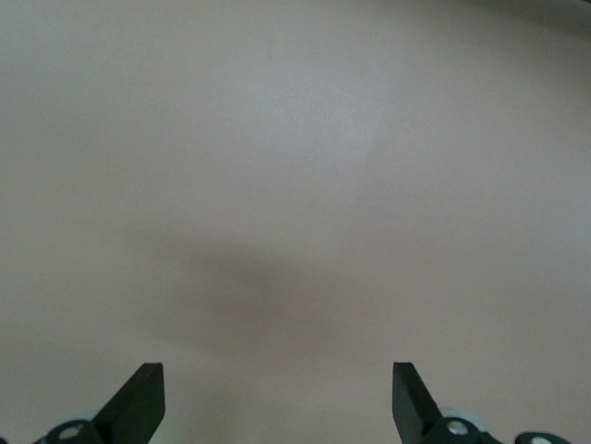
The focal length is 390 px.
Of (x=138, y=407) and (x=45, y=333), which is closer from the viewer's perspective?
(x=138, y=407)

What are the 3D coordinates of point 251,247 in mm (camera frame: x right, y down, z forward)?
(-70, 41, 621)

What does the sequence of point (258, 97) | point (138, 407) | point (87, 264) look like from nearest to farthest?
point (138, 407) → point (258, 97) → point (87, 264)

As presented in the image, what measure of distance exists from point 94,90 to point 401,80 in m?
0.47

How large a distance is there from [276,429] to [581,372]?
52.5 cm

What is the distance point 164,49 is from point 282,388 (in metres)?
0.57

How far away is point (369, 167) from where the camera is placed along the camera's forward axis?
602mm

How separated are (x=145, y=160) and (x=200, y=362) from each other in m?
0.34

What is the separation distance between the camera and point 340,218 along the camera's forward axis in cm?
61.3

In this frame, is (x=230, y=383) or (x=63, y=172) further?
(x=230, y=383)

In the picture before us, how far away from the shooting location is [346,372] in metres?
0.65

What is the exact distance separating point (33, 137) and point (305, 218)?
439 millimetres

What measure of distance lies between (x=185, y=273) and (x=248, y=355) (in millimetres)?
170

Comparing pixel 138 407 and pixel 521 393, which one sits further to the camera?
pixel 521 393

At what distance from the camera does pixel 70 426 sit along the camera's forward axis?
4.16 inches

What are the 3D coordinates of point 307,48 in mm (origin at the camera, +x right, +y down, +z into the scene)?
(18, -259, 580)

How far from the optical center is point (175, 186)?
2.003 feet

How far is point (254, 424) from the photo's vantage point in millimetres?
660

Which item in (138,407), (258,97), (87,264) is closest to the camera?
(138,407)

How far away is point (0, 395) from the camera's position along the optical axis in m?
0.66

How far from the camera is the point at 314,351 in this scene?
64.2 cm

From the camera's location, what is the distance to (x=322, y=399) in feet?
2.14

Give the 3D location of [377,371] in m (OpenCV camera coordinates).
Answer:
(0.138, 0.249, 0.645)
